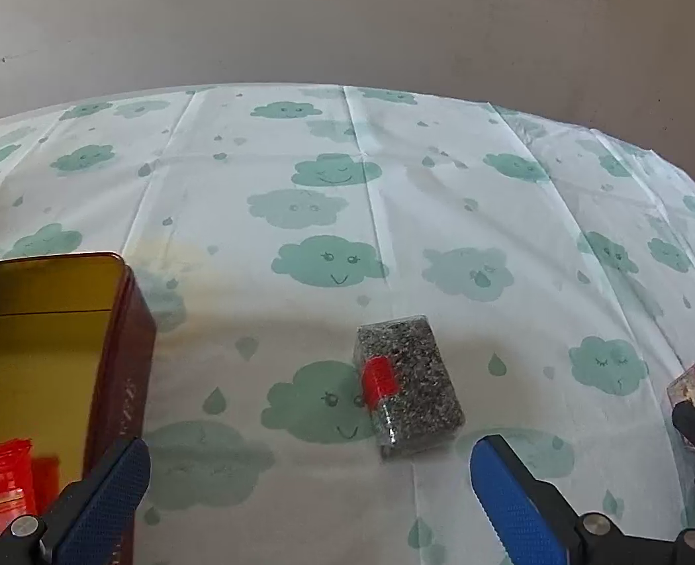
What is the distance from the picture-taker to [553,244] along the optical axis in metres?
0.29

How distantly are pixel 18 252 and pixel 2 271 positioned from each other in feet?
0.29

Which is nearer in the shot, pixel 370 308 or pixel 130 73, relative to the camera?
pixel 370 308

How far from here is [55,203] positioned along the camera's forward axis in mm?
269

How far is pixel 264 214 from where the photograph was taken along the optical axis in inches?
10.74

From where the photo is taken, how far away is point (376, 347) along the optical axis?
0.18m

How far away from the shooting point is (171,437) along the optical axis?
0.17 m

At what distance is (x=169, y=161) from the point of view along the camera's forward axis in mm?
309

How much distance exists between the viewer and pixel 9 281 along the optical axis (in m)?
0.17

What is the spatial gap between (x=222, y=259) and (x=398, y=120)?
244 millimetres

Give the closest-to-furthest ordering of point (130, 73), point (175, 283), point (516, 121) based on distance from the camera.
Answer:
point (175, 283), point (516, 121), point (130, 73)

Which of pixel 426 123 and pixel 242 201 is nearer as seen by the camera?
pixel 242 201

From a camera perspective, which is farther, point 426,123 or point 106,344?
point 426,123

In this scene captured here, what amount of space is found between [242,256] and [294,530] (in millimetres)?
161

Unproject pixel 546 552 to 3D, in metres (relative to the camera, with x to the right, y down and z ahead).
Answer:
(0.042, 0.052, 0.062)

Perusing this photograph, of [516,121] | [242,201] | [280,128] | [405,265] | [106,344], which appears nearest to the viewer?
[106,344]

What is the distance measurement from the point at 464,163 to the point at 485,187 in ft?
0.12

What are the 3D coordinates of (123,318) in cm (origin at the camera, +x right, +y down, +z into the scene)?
(-9.6, 1.4, 15.6)

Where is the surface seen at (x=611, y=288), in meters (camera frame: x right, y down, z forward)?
(0.205, -0.001, 0.268)

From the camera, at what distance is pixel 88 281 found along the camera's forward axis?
0.595 feet

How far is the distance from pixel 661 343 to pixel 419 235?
207 mm

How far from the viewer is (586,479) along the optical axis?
172 millimetres

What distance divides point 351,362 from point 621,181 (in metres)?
0.41
